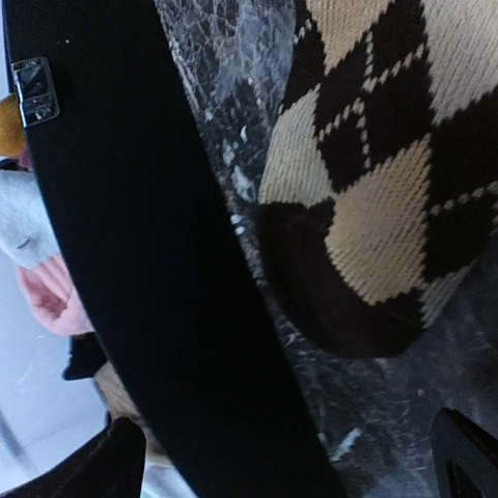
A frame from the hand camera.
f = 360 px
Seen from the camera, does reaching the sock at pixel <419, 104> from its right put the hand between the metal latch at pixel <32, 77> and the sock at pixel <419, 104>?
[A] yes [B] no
B
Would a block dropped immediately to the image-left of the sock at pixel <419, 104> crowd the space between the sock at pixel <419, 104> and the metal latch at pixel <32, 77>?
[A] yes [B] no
A
